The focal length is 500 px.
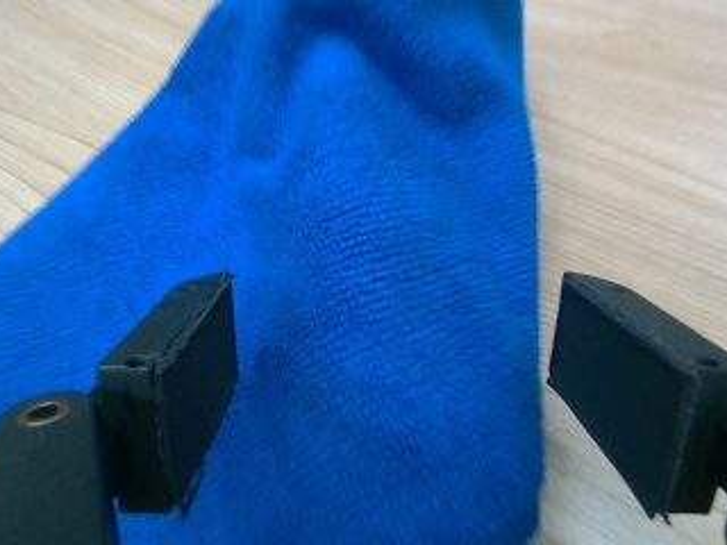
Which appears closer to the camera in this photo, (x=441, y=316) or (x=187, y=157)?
(x=441, y=316)

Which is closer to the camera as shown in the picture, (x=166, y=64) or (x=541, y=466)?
(x=541, y=466)

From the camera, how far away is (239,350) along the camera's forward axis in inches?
4.37

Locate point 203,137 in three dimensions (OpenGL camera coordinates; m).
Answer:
(-0.056, 0.047, -0.170)

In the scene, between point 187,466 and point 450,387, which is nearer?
point 187,466

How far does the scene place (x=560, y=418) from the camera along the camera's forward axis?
10.4cm

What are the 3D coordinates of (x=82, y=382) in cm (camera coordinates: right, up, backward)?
(-6.7, -2.6, -11.6)

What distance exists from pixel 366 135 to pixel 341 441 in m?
0.09

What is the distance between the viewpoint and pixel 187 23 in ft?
0.73

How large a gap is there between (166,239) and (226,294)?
0.07 m

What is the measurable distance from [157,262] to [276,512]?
8.2cm

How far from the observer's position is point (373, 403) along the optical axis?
0.10m

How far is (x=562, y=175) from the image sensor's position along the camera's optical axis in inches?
6.33

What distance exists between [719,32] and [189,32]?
219mm

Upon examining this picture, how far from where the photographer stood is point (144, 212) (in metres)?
0.16

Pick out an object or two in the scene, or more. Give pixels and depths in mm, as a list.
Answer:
- blue cloth (362, 228): 120 mm

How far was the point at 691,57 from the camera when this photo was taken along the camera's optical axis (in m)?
0.19

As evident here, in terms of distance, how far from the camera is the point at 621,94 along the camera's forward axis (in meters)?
0.18
